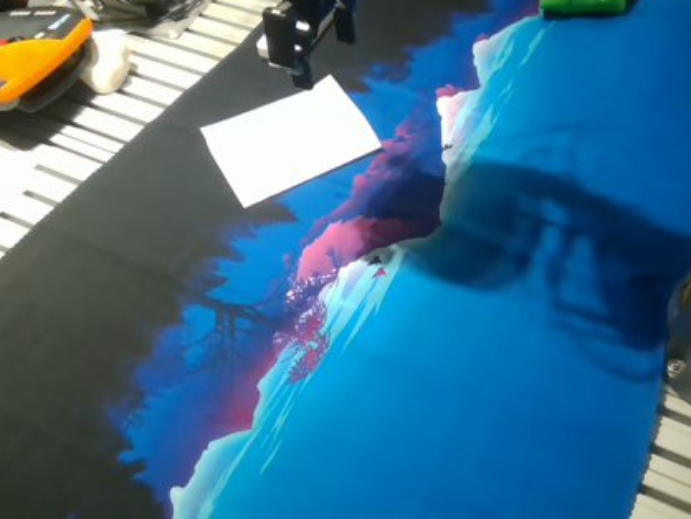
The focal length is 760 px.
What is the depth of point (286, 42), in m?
0.73
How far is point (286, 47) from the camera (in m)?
0.74
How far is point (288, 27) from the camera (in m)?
0.73
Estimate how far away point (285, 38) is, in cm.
73.1
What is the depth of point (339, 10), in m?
0.83
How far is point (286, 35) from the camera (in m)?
0.73
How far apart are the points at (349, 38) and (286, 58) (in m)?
0.13
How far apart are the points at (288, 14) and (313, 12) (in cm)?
4.0
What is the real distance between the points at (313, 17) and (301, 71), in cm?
5.8
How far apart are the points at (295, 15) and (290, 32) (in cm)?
3.8
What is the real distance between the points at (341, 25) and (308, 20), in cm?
9.0
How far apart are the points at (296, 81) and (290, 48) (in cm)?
5.9
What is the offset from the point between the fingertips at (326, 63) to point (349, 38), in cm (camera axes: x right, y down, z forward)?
2.4, -3.2, 1.9
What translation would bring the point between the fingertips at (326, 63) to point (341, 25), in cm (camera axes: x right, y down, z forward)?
1.5, -4.4, 1.0
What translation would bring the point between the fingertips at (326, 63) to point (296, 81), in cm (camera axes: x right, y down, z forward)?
-2.6, 2.7, -4.0
